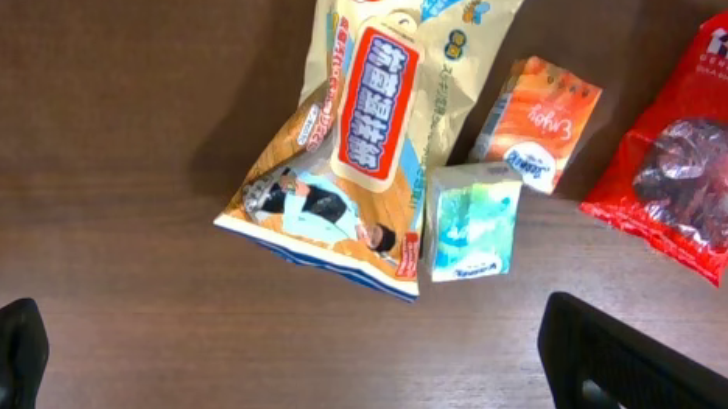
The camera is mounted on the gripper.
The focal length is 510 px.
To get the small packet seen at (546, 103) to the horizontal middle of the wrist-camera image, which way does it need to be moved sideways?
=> Left
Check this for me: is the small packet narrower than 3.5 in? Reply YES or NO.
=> YES
